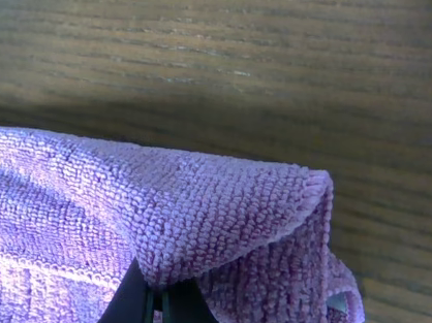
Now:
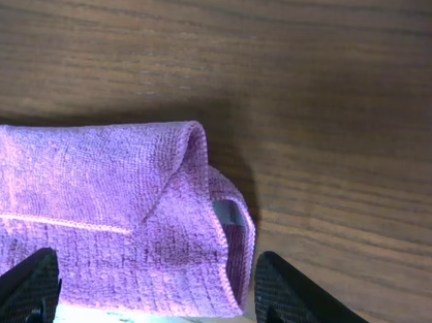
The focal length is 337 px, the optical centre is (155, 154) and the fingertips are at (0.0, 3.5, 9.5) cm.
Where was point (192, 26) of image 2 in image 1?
out of view
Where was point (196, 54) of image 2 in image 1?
[263, 20]
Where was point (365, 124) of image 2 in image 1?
out of view
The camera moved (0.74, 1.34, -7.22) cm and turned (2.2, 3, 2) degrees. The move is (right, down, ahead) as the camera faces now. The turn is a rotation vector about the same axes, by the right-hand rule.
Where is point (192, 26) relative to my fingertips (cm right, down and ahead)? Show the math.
Match in image 1: out of view, so can't triangulate
Estimated depth ≈ 20.6 cm
Right of the camera = (x − centre x) × depth / focal length = (192 − 155) × 20.6 / 337 = 2.3 cm
Down from the camera = (y − centre y) × depth / focal length = (26 − 154) × 20.6 / 337 = -7.8 cm
From the fingertips = (right, down, depth) − fingertips = (2.3, -7.8, 20.6) − (0.0, 3.5, 9.5) = (2.3, -11.3, 11.1) cm
Would the fingertips close on that exact spot? no
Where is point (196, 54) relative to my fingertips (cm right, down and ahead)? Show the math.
Match in image 1: (263, 20)
Lens distortion: small
With the camera's turn undone = (263, 20) rotated by (-2.2, -3, -2) degrees = (238, 33)
Parallax in x = 238 − 196 = 42 px
Pixels from centre = 238 − 155 = 83 px
Depth = (focal length × move right − pixels from centre × move ahead) / parallax = (337 × 0.74 − 83 × (-7.22)) / 42 = (249.38 − (-599.26)) / 42 = 848.64 / 42 = 20.2 cm
Right of the camera = (x − centre x) × depth / focal length = (196 − 155) × 20.2 / 337 = 2.5 cm
Down from the camera = (y − centre y) × depth / focal length = (54 − 154) × 20.2 / 337 = -6.0 cm
From the fingertips = (right, down, depth) − fingertips = (2.5, -6.0, 20.2) − (0.0, 3.5, 9.5) = (2.5, -9.5, 10.7) cm
Would the fingertips close on that exact spot? no
